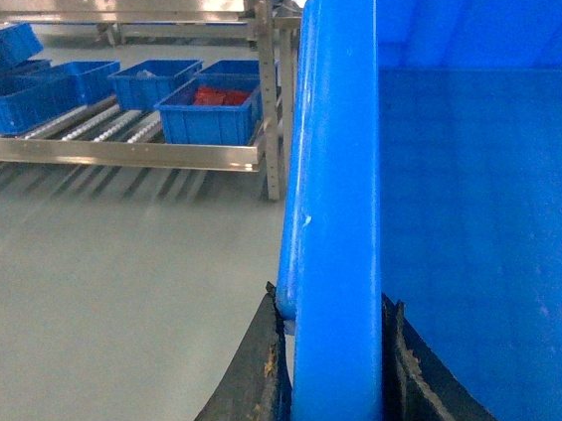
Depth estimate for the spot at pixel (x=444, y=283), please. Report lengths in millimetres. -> Somewhere near 232 millimetres.
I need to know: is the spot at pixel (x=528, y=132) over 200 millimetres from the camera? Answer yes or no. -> yes
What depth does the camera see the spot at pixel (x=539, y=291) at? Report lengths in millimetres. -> Depth: 227 millimetres.
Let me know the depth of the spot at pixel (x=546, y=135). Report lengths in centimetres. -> 26.8 centimetres or so.
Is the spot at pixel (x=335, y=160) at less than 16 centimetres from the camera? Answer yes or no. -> yes
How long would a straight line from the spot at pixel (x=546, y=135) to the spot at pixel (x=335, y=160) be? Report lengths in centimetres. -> Best guess: 25.3 centimetres.
